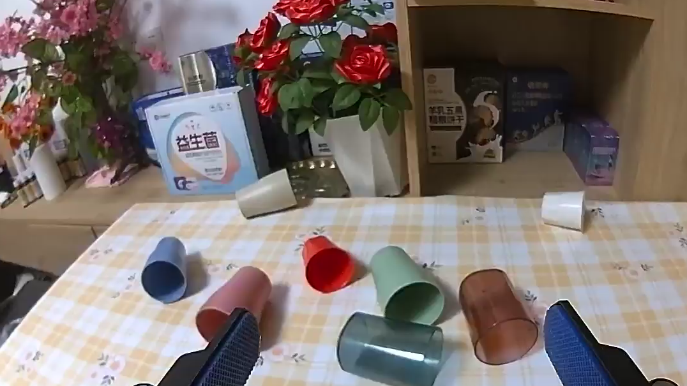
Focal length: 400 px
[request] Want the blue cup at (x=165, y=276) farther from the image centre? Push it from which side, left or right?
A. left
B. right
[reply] B
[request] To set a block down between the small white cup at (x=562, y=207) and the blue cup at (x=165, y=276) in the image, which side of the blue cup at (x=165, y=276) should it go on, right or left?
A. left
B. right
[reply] B
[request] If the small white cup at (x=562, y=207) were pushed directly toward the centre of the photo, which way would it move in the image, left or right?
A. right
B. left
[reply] B
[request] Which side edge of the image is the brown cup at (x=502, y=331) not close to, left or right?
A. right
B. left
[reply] B
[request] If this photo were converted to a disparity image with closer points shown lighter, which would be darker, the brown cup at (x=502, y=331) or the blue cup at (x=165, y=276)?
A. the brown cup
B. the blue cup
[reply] B
